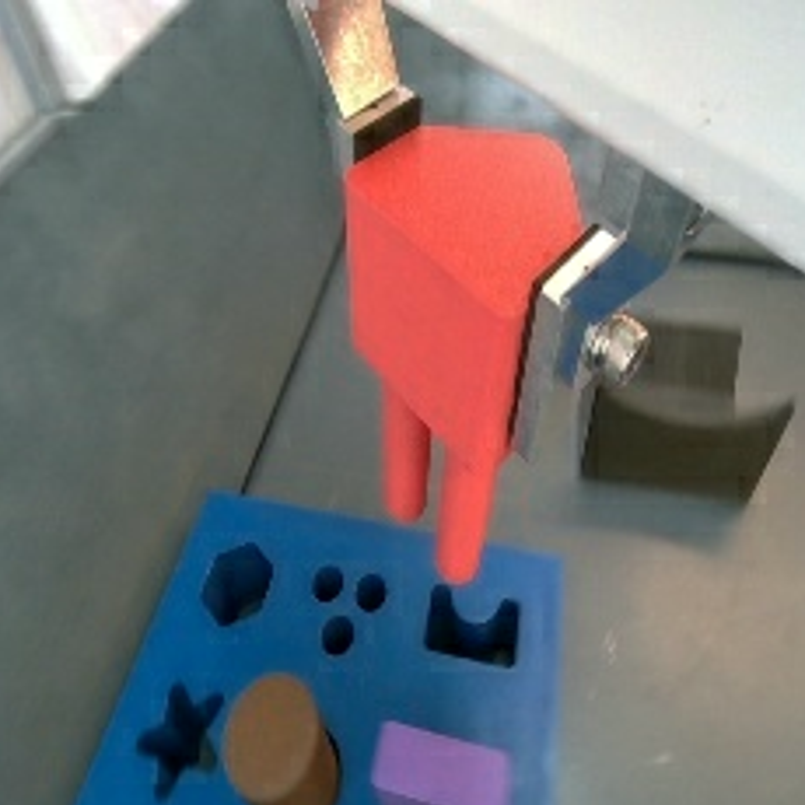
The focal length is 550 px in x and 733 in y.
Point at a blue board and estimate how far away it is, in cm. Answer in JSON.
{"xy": [484, 677], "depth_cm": 29.0}
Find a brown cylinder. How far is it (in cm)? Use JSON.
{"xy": [278, 757], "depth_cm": 22.5}
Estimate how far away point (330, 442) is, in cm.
44.4
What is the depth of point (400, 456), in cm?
18.1
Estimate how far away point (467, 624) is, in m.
0.308
